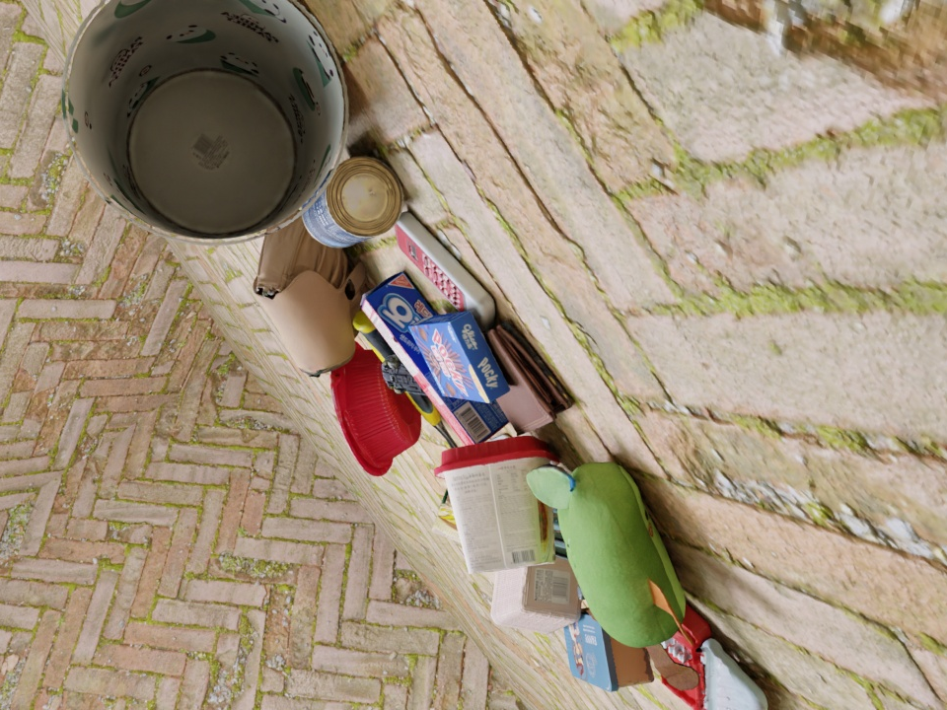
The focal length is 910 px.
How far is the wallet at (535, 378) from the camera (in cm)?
86.2
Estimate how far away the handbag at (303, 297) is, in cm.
111.5
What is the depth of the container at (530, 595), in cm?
113.0
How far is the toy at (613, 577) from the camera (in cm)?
83.7
